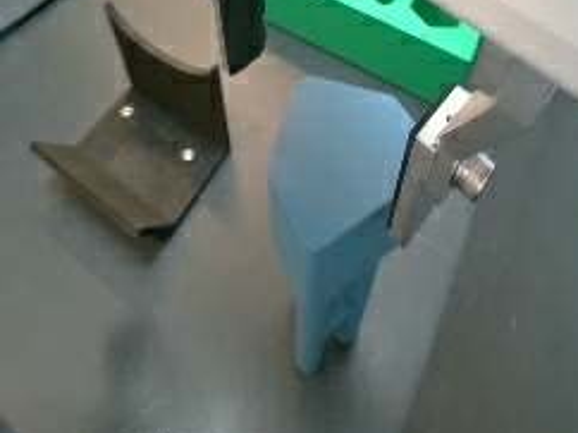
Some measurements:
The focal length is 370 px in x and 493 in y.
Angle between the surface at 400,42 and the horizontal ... 89 deg
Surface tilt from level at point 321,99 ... 1 deg
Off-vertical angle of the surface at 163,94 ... 2 deg
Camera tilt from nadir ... 32 deg
